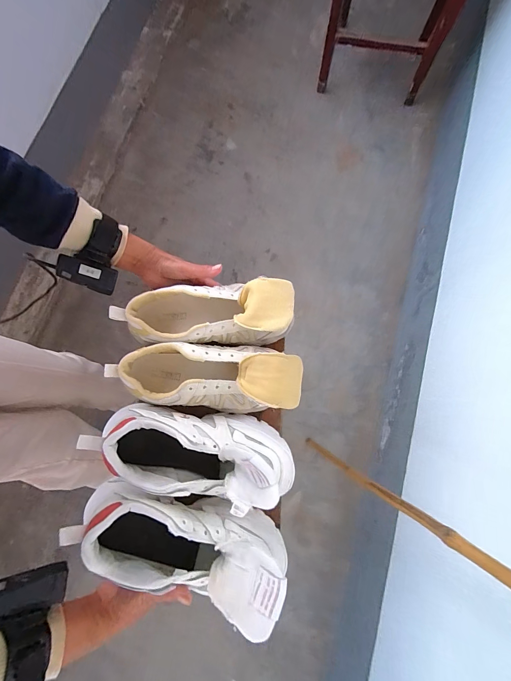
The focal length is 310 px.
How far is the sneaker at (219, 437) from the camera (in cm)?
36.7
